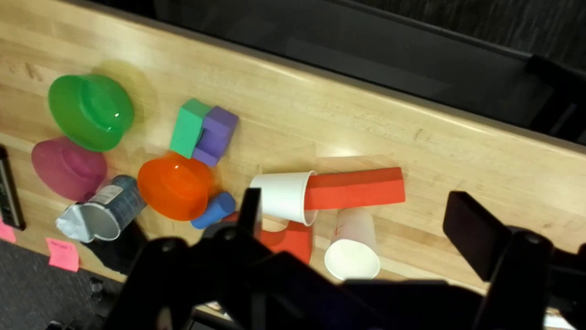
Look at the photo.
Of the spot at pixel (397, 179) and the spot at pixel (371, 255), the spot at pixel (371, 255) is higher.
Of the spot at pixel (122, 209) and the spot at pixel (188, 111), the spot at pixel (122, 209) is higher.
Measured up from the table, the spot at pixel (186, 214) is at 3.5 centimetres.
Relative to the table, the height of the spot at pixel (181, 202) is 1.7 centimetres.
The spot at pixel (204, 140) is 2.4 centimetres above the table.
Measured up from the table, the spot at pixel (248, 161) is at 0.0 centimetres.
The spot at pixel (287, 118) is 0.0 centimetres above the table.
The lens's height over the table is 42.8 centimetres.
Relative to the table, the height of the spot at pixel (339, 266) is 9.0 centimetres.
